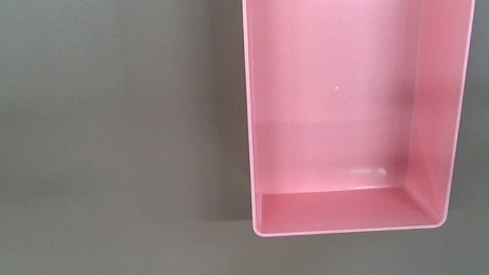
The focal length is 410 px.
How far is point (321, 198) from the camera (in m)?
0.579
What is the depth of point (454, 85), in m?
0.464
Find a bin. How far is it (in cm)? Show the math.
Position in the image: (440, 87)
Endpoints: (247, 95), (463, 85)
Size in pixels = √((463 - 247)² + (95 - 85)²) = 216 px
Actual size ≈ 25.8 cm
Depth = focal length · actual size / size in pixels = 410 · 25.8 / 216 = 49.0 cm
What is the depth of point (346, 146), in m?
0.574
